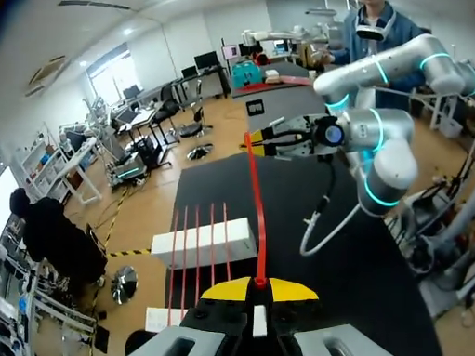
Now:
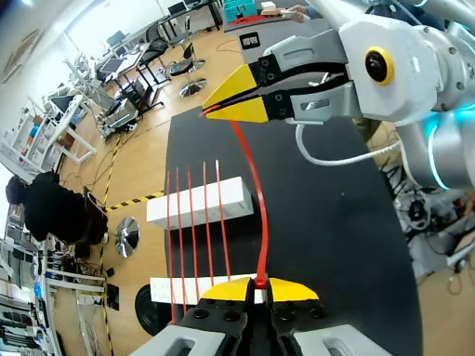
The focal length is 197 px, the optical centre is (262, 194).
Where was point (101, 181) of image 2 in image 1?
[104, 227]
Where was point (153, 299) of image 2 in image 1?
[148, 329]
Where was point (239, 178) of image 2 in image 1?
[245, 220]
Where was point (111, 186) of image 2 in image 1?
[113, 233]
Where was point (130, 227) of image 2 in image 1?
[128, 276]
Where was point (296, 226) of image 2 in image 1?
[299, 268]
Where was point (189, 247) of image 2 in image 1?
[191, 288]
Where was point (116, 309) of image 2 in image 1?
[104, 351]
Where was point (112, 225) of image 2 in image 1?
[110, 270]
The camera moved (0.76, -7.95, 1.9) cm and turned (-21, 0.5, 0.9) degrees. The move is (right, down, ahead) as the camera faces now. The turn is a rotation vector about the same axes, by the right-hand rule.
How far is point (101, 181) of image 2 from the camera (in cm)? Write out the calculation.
Same point in image 1: (104, 227)
Lens distortion: too large to triangulate
Depth ≈ 184.5 cm
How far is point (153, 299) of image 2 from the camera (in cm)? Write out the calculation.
Same point in image 1: (148, 329)
Lens distortion: too large to triangulate
Depth ≈ 37.4 cm
